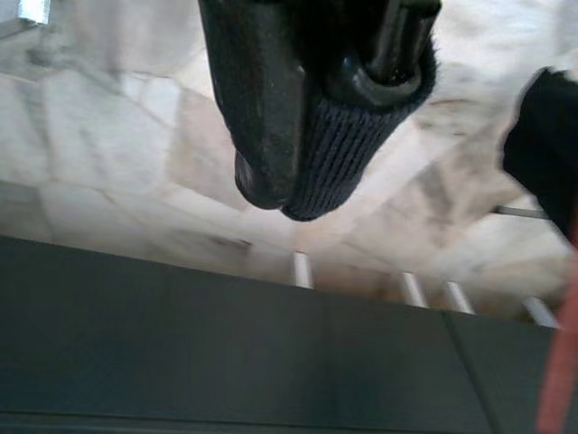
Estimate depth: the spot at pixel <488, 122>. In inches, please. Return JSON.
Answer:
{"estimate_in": 31.2}
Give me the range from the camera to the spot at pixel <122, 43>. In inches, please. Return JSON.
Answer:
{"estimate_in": 25.4}
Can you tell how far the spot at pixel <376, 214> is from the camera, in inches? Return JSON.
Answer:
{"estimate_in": 36.9}
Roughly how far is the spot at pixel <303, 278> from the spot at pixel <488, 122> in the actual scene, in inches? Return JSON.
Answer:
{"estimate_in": 22.2}
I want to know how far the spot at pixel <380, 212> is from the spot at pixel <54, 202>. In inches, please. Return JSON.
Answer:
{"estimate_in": 31.3}
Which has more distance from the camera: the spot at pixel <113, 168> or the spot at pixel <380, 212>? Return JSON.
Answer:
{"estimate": "spot at pixel <380, 212>"}
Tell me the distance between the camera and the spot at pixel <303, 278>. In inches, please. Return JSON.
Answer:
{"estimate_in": 37.0}
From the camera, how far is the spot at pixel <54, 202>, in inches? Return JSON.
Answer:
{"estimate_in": 33.3}
